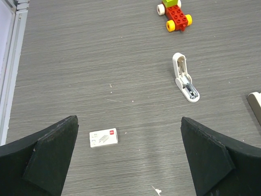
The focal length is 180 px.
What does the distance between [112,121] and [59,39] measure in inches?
11.24

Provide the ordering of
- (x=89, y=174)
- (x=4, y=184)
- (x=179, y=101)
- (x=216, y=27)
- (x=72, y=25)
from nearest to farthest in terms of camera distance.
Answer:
(x=4, y=184) < (x=89, y=174) < (x=179, y=101) < (x=216, y=27) < (x=72, y=25)

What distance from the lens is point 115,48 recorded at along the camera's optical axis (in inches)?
18.08

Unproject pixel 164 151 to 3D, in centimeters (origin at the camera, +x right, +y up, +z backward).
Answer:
(6.8, -10.8, -35.4)

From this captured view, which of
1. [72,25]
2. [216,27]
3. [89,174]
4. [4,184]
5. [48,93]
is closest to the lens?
[4,184]

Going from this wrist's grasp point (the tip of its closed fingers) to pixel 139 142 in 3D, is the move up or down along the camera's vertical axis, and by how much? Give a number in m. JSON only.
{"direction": "down", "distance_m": 0.072}

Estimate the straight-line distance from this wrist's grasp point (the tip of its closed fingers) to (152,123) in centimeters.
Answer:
23.6

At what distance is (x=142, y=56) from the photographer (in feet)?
1.45

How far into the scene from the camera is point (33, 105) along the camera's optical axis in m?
0.42

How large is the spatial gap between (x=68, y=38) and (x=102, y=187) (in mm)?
384

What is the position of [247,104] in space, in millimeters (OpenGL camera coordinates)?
(253, -15, -375)

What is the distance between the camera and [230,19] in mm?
464

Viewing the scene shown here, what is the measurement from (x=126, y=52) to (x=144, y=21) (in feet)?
0.38

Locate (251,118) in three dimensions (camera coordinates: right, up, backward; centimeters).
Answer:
(25.4, -4.3, -36.3)

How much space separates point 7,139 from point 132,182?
0.29 meters

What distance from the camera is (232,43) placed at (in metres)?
0.44

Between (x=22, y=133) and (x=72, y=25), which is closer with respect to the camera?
(x=22, y=133)

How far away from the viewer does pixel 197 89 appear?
0.40 meters

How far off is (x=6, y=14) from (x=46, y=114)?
40.8 centimetres

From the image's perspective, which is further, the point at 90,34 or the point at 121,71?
the point at 90,34

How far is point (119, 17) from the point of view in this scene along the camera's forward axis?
49.8 centimetres

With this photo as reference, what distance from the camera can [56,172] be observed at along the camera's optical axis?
0.11 meters

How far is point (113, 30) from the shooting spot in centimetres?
48.2

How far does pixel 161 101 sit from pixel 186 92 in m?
0.06

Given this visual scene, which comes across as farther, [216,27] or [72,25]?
[72,25]

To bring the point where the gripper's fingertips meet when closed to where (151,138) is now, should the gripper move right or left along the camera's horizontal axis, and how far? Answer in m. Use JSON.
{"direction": "right", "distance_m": 0.045}

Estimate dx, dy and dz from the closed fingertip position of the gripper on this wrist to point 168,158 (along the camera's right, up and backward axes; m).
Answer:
(0.078, -0.102, -0.199)
